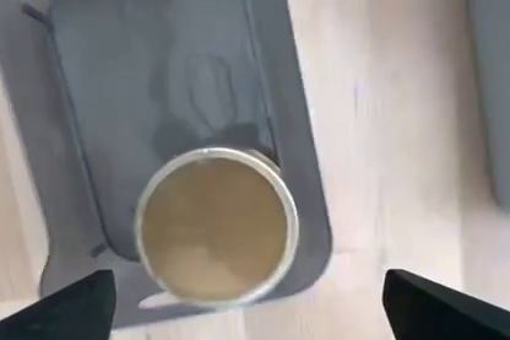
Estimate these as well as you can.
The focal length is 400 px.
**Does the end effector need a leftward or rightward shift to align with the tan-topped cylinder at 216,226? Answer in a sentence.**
The tan-topped cylinder at 216,226 is positioned to the gripper's left.

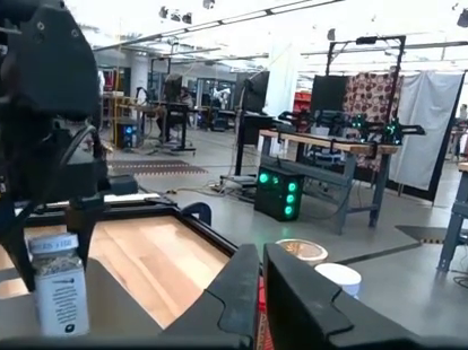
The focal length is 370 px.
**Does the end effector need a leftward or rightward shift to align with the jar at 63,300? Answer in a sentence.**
The jar at 63,300 is positioned to the gripper's left.

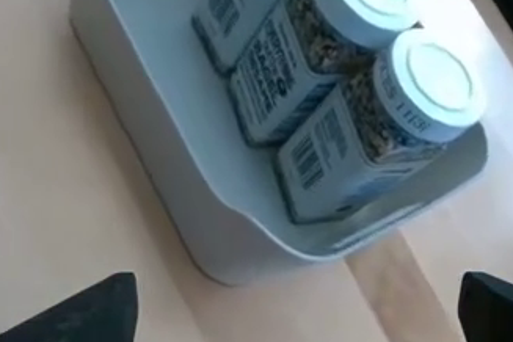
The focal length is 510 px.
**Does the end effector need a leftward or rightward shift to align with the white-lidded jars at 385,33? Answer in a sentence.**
The white-lidded jars at 385,33 is positioned to the gripper's right.

